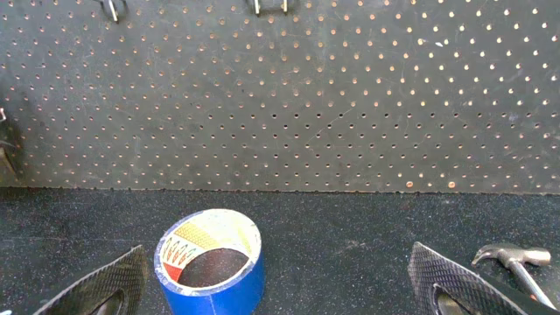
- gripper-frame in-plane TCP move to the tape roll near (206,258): left by 3.0 in, down by 6.0 in
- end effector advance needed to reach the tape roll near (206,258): 5.3 in
